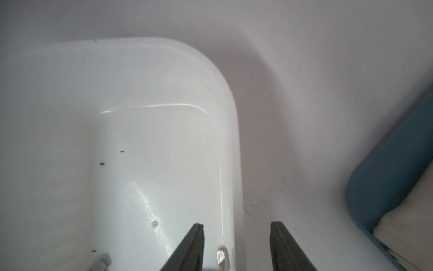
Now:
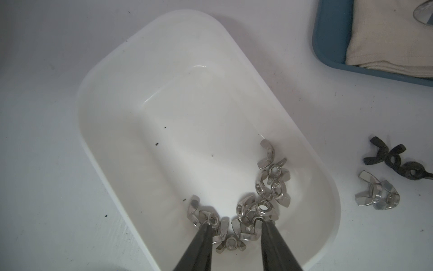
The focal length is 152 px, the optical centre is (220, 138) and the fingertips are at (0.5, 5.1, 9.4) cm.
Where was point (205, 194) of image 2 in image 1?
[119, 262]
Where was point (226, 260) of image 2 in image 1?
out of view
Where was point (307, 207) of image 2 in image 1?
out of view
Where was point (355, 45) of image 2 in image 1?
[399, 220]
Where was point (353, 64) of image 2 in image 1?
[382, 242]
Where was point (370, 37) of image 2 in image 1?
[423, 226]
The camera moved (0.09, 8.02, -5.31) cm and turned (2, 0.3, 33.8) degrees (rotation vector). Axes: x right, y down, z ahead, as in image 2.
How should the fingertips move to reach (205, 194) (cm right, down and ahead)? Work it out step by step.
Match in image 1: (119, 262)
Lens distortion: small
With the camera's turn undone = (119, 262) rotated by (-2, -0.3, -33.8) degrees = (205, 309)
Shift in y = 309 - 194 = 115 px
Pixels from centre = 309 - 138 = 171 px
Depth = (focal length · move down - pixels from centre · move ahead) / shift = (152 · 8.02 - 171 · (-5.31)) / 115 = (1219.04 - (-908.01)) / 115 = 2127.05 / 115 = 18.5 cm
Right of the camera ≈ -1.8 cm
Down from the camera ≈ 6.3 cm
From the fingertips = (right, down, depth) - fingertips = (-1.8, 6.3, 18.5) - (0.5, 5.1, 9.4) = (-2.3, 1.2, 9.1) cm
Would the fingertips close on that exact spot? no
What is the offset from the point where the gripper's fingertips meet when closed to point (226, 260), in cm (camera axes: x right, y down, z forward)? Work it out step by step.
Match in image 1: out of view, so can't triangulate
Depth ≈ 17.5 cm
Right of the camera ≈ 0.7 cm
Down from the camera ≈ 13.1 cm
From the fingertips = (right, down, depth) - fingertips = (0.7, 13.1, 17.5) - (0.5, 5.1, 9.4) = (0.2, 8.0, 8.1) cm
Would the fingertips close on that exact spot? no
